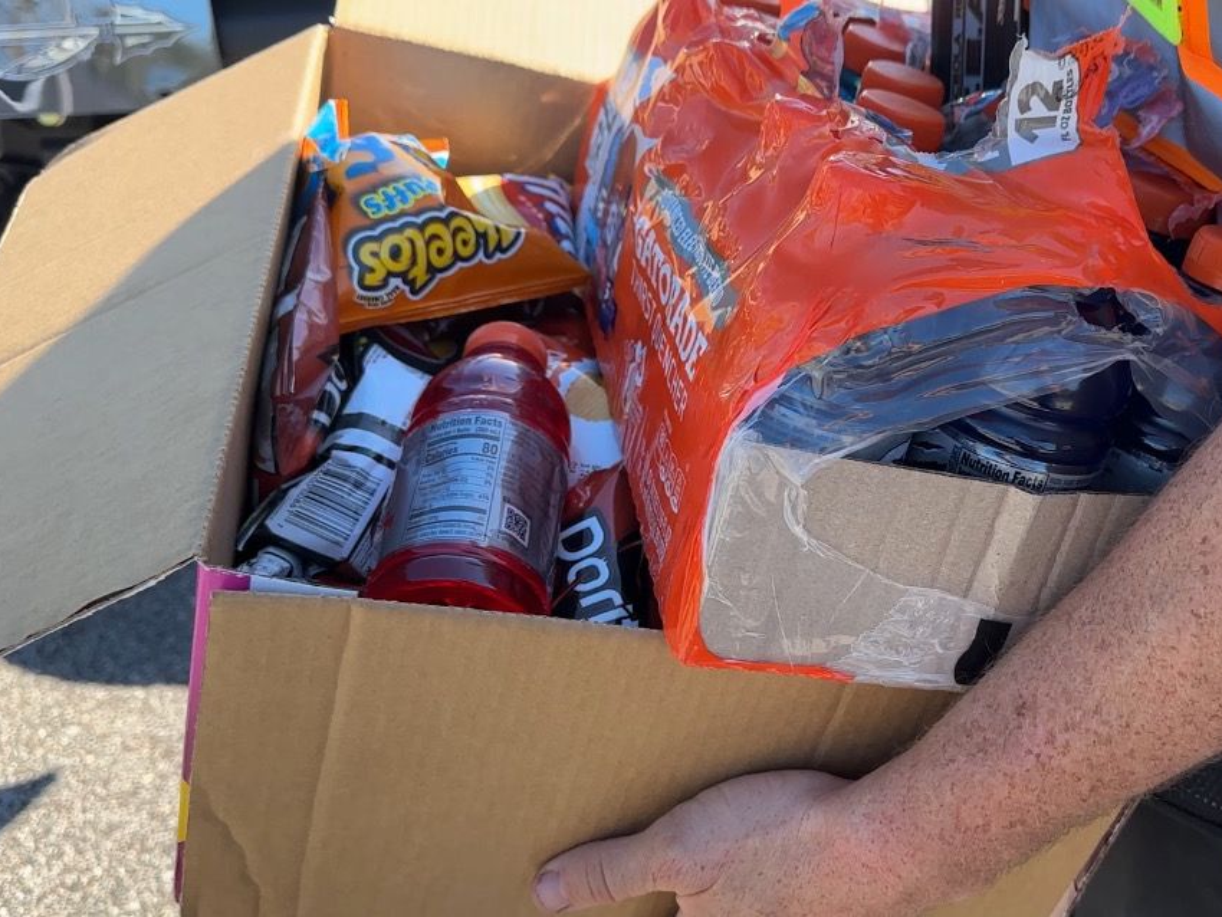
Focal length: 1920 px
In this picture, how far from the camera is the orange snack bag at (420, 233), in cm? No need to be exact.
105 centimeters
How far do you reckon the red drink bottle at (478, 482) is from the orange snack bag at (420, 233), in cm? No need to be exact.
24 centimeters
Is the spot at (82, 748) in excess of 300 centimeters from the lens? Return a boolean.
false
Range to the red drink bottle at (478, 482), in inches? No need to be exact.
34 inches
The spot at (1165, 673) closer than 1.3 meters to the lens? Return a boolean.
true
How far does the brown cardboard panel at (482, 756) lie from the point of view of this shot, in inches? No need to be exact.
31 inches
